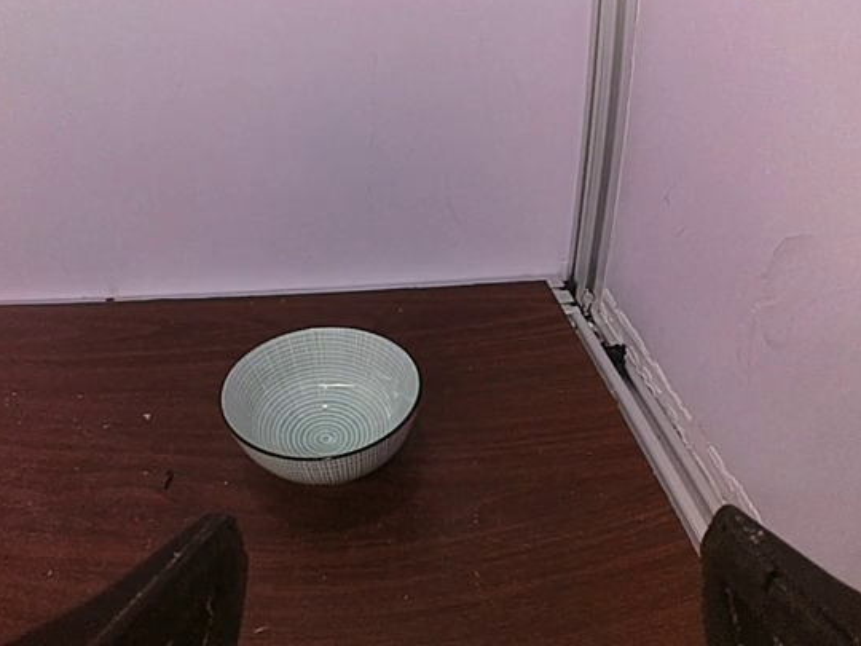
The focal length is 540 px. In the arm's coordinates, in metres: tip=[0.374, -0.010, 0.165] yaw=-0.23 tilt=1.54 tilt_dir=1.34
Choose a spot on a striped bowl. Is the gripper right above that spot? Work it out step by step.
Striped bowl: at (318, 402)
Spot straight below the gripper: below the image
Gap right in the image ≈ -0.088 m
Gap up in the image ≈ 0.186 m
Image right, in the arm's axes = (cos(yaw), sin(yaw)) = (cos(-0.23), sin(-0.23)) = (0.974, -0.228)
Image up, in the arm's axes = (-sin(yaw), cos(yaw)) = (0.228, 0.974)
Move = gap right × image right + gap up × image up = -0.088 × (0.974, -0.228) + 0.186 × (0.228, 0.974) = (-0.043, 0.201) m
Target = tip + move = (0.374, -0.010) + (-0.043, 0.201) = (0.331, 0.191) m
Length of the move = √((-0.043)² + 0.201²) = 0.206 m
Lined up (within 0.02 m)? 0.206 ≥ 0.02, so no
